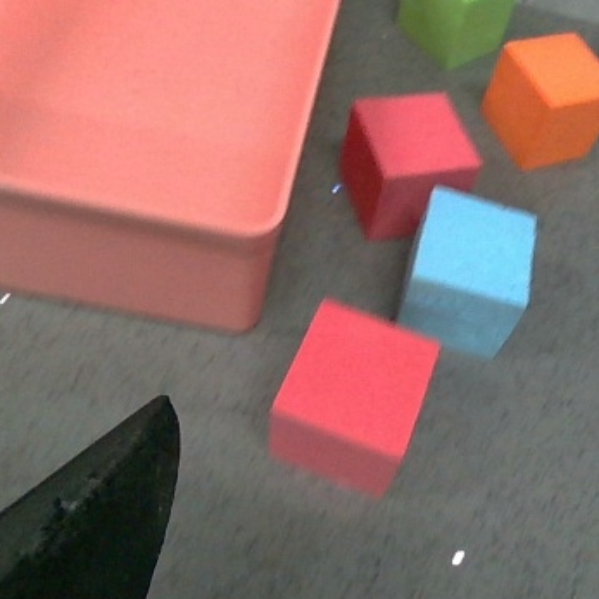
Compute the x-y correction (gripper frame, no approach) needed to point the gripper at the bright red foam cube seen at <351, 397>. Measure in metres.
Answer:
It's 0.030 metres to the left and 0.118 metres down in the gripper's frame.
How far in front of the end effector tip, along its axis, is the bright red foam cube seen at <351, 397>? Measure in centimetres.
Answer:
Approx. 15.7 centimetres.
